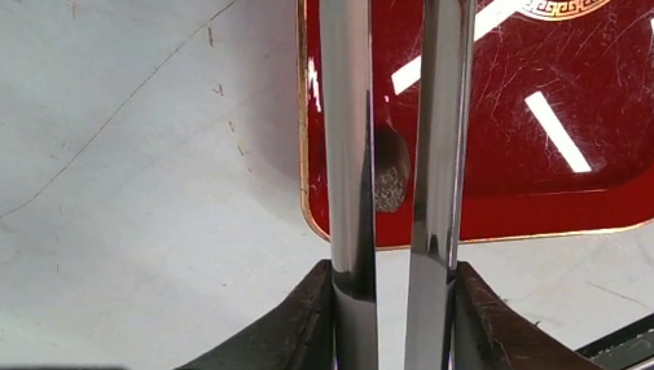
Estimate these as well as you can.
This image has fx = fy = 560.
The distance from the camera to the point at 184,277 comes out to 259 millimeters.
From where the picture was taken, the point at 122,104 is about 196 millimeters away.
Measured from the camera, the point at 143,264 is 251 millimeters away.
Comparing the point at 395,66 with the point at 229,349, the nearer to the camera is the point at 229,349.
The real-world distance between the point at 143,75 and the point at 229,349 is approximately 125 millimeters.
The estimated depth of the point at 553,48 from the camera is 192 millimeters.
